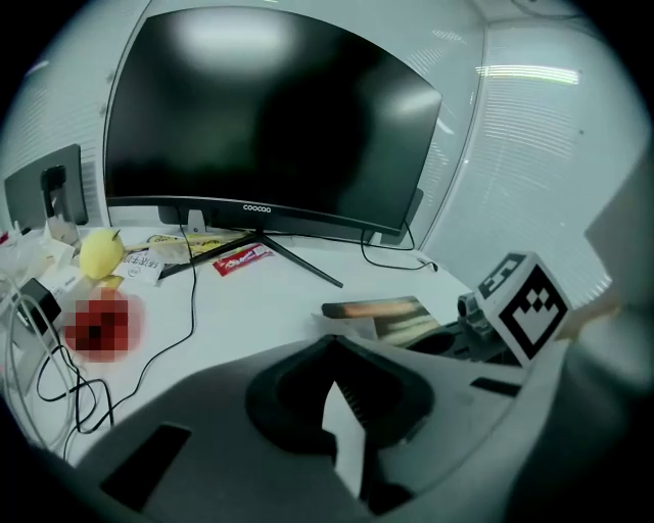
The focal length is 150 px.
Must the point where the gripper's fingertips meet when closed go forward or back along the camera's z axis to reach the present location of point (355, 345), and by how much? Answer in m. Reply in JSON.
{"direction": "back", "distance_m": 0.021}

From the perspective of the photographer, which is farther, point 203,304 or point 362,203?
point 362,203

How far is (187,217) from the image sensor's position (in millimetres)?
296

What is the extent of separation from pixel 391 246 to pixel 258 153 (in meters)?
0.561

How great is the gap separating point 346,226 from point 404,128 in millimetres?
229

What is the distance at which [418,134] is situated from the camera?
9.29 inches

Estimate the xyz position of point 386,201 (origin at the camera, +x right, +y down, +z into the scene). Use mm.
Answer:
(121, -124, 299)

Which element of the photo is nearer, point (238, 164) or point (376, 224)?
point (238, 164)

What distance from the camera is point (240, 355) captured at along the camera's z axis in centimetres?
14.3

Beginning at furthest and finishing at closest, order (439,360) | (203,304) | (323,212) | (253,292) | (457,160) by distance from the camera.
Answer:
(457,160)
(323,212)
(253,292)
(203,304)
(439,360)

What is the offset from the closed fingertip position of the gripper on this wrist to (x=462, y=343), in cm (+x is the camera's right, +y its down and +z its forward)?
(12.1, 2.7, 0.1)

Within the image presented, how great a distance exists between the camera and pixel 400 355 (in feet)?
0.225

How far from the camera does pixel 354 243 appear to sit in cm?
53.6

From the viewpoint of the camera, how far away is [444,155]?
0.485 m

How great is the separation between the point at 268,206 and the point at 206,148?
0.436ft

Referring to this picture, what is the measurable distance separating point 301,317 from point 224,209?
0.209 meters

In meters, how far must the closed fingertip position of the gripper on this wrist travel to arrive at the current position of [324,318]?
0.117

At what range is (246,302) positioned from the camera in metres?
0.208

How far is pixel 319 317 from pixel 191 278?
0.220m

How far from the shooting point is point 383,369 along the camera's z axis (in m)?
0.058

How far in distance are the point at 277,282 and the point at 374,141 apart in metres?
0.306

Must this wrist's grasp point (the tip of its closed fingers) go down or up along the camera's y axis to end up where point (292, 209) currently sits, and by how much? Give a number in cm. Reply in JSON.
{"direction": "up", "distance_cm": 14.1}

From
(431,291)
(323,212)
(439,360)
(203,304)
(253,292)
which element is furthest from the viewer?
(431,291)

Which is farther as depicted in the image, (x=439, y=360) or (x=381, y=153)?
(x=381, y=153)

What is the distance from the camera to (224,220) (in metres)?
0.330

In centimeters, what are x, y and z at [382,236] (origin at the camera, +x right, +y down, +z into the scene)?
(20.1, -9.2, 55.2)

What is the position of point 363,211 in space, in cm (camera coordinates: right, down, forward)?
(6.9, -9.8, 29.5)
